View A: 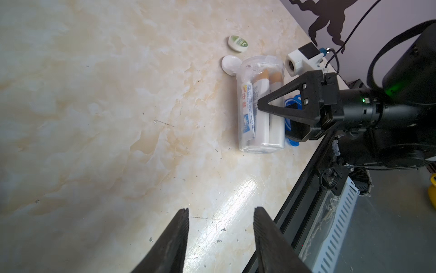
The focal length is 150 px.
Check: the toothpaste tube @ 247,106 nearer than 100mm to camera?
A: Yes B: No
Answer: B
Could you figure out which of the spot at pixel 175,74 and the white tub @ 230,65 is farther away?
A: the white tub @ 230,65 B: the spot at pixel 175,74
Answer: A
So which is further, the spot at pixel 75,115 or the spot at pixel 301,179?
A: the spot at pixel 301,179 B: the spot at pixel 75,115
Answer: A
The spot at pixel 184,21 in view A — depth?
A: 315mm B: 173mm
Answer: A
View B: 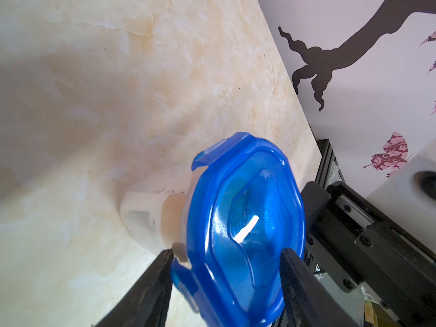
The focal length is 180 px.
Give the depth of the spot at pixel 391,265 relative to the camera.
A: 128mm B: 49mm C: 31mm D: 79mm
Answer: A
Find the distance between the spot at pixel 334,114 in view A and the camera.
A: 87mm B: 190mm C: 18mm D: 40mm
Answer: B
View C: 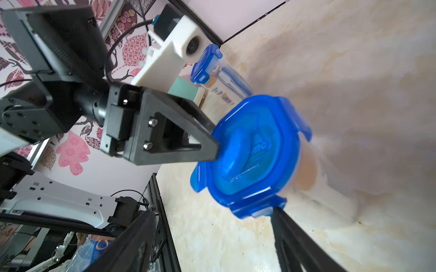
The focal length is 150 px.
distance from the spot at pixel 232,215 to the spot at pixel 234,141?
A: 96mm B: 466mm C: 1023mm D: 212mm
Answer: D
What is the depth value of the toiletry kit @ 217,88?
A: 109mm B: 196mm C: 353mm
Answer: C
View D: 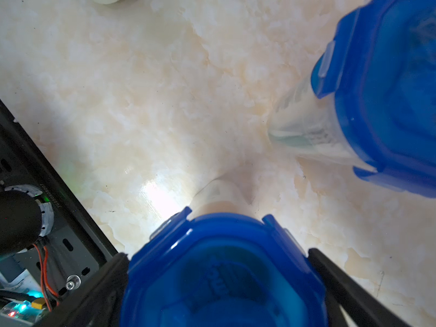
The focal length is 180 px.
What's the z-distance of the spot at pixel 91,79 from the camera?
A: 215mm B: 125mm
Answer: A
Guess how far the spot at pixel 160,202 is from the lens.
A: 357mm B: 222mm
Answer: B
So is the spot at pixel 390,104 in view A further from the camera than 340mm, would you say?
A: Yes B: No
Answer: B
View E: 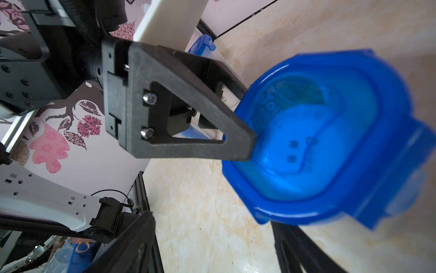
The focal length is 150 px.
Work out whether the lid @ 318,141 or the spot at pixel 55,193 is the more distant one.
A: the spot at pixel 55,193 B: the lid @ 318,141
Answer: A
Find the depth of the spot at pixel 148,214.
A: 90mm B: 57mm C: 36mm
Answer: A
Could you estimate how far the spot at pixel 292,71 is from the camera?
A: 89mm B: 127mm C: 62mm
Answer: A
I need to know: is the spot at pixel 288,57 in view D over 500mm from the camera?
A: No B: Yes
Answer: A
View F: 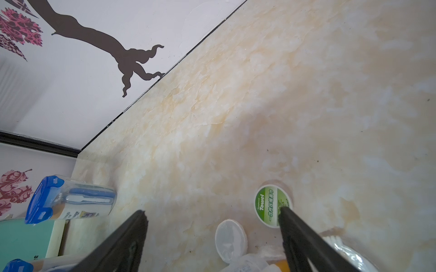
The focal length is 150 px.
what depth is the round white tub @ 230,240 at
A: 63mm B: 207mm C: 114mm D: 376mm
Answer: B
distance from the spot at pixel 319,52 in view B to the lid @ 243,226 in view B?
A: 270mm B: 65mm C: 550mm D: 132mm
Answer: C
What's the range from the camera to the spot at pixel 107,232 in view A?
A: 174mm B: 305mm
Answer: A
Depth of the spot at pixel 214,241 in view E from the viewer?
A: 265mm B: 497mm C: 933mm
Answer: A
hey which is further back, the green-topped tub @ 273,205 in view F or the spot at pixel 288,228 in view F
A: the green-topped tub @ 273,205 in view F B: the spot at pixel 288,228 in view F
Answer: A
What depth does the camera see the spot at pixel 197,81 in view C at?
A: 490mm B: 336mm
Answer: B
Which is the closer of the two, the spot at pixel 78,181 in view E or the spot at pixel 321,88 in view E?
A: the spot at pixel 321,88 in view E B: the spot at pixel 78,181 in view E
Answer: A
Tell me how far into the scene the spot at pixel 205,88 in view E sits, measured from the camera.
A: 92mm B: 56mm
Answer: A
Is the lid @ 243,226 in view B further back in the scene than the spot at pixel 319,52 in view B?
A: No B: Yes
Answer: A
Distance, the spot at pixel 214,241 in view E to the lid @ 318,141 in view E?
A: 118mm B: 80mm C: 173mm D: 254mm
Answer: D
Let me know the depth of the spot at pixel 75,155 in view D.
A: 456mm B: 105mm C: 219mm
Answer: C
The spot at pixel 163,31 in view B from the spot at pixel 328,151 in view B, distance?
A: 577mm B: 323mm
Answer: A
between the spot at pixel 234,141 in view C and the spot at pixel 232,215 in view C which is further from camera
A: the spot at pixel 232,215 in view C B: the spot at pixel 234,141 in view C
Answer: A
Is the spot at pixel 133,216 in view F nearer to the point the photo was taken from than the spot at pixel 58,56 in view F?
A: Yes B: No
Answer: A
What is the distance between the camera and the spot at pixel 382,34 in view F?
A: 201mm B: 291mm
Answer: A
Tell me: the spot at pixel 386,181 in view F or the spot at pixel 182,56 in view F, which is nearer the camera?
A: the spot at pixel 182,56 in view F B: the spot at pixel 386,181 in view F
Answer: B
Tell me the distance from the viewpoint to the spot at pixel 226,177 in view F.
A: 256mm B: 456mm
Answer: A
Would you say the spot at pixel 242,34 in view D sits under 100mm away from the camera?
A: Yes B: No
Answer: B
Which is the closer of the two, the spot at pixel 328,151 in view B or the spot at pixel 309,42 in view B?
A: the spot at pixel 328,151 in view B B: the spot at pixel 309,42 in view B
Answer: B
